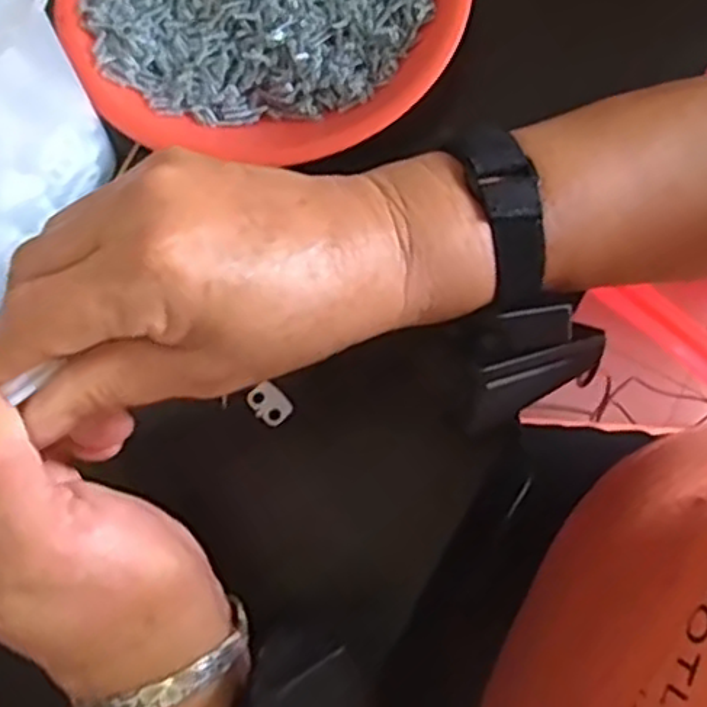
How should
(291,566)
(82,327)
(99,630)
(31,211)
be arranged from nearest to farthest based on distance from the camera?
1. (82,327)
2. (99,630)
3. (31,211)
4. (291,566)

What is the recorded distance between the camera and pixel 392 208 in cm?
27.8

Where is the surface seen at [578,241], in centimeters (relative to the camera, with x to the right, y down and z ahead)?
(8.3, -4.2, 29.2)

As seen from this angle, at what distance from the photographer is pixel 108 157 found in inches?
15.09

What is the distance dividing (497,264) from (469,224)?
1.8 centimetres

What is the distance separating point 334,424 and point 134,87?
0.187 meters

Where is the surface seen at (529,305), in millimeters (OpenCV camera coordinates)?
(65, -19, 299)

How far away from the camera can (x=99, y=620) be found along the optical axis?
10.38 inches

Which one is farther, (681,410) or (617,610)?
(681,410)

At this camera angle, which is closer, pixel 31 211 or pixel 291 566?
pixel 31 211

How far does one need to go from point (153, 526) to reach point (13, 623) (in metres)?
0.041

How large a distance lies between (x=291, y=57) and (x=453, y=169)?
5.49 inches

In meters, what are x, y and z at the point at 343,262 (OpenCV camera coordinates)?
(-0.002, -0.031, 0.263)

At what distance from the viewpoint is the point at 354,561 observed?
1.362 ft

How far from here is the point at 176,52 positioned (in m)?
0.386

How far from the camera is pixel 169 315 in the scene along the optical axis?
0.242 meters

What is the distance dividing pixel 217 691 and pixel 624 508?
0.728 ft

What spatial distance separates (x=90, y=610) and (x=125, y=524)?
2.3cm

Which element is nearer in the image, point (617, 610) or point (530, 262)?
point (530, 262)

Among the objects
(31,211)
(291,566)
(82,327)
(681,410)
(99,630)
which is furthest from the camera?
(681,410)

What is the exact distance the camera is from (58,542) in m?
0.255

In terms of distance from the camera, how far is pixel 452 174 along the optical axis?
0.928 ft

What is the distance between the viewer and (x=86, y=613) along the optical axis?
261 millimetres
